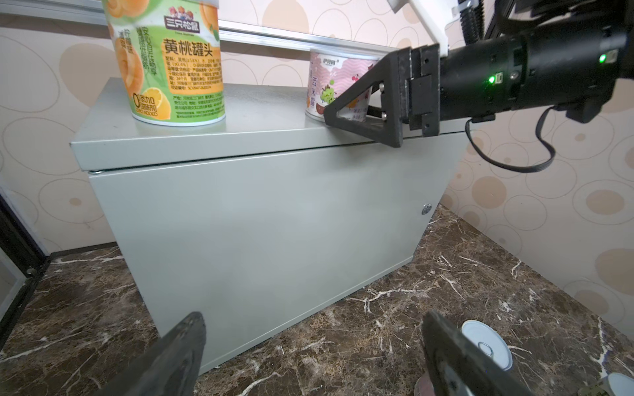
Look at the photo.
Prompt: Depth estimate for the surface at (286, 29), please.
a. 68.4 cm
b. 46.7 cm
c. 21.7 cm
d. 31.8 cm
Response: b.

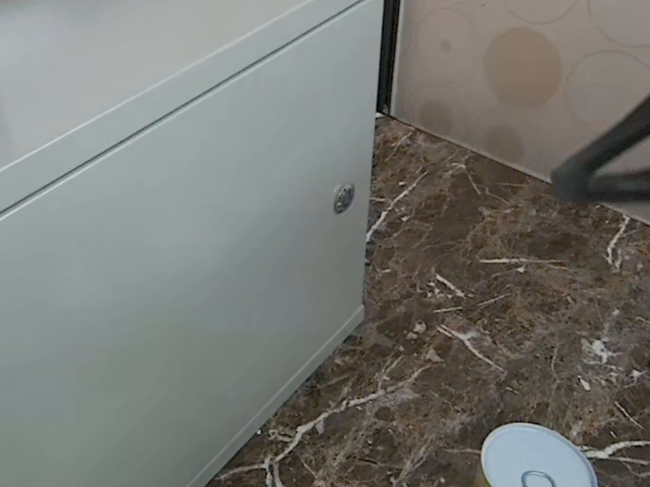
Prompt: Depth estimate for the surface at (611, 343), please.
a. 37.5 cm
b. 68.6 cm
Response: b.

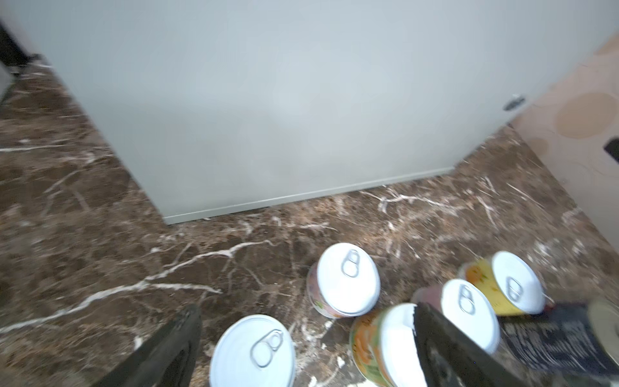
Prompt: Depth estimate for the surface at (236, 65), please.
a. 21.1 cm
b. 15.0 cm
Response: b.

